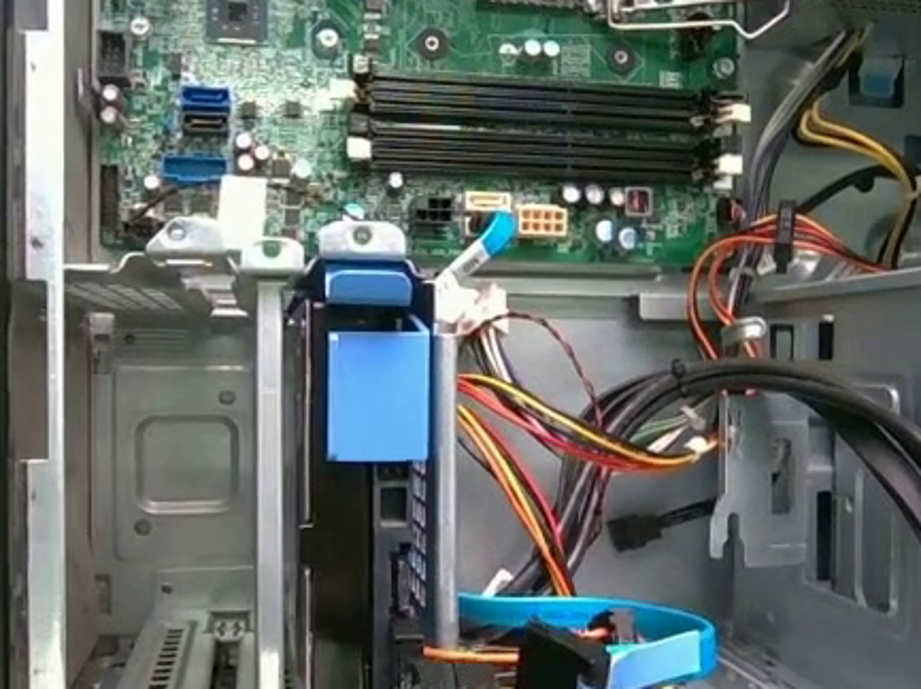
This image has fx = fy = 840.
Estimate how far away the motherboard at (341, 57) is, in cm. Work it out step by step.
Real size ≈ 24.7 cm
Edge pixels: (96, 57), (737, 57)
Apparent size = 737 - 96 = 641 px
Distance = focal length * real size / apparent size = 840 * 24.7 / 641 = 32.4 cm
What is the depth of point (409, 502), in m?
0.179
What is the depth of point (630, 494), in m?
0.350
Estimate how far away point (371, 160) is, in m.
0.309
